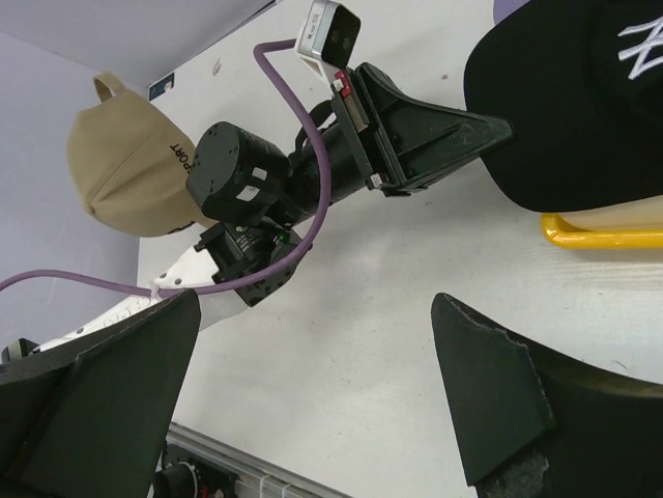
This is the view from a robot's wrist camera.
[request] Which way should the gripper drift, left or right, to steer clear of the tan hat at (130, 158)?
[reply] Right.
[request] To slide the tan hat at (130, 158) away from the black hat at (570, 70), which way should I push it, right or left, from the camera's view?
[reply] Left.
